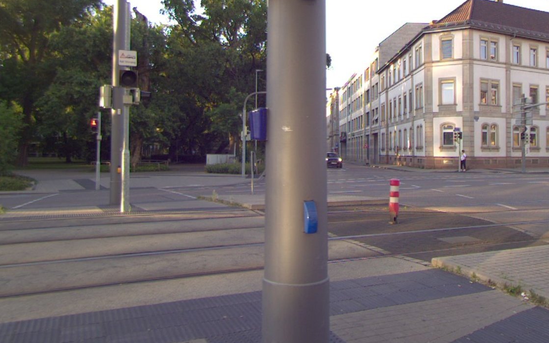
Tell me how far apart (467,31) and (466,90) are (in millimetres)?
5024

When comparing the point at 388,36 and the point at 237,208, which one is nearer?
the point at 237,208

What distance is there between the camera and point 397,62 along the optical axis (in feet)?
175

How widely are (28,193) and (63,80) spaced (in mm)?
21147

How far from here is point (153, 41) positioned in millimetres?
37927

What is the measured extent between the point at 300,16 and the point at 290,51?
0.70 feet

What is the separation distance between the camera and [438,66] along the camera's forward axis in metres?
41.8

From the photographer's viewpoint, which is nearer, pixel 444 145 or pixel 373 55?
pixel 444 145

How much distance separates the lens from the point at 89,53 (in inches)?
1551

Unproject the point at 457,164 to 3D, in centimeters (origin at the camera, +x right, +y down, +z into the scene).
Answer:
(1538, -57, 3948)

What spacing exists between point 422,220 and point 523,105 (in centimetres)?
3417

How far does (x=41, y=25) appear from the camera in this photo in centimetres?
4233

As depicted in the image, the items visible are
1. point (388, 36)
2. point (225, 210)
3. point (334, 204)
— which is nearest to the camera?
point (225, 210)

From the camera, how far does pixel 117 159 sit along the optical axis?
1400 centimetres

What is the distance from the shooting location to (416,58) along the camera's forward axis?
4501 centimetres

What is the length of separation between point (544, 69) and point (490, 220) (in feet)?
143

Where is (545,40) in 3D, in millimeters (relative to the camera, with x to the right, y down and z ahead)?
(26857, -12349, 44936)

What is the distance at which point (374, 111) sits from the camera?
67.7 m

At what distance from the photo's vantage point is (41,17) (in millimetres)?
42400

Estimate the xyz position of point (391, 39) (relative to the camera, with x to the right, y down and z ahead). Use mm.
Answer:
(16484, -17854, 65872)

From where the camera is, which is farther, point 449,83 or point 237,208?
point 449,83

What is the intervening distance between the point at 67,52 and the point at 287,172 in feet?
162

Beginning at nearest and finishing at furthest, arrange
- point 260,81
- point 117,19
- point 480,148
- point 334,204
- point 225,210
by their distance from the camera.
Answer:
point 260,81
point 225,210
point 334,204
point 117,19
point 480,148
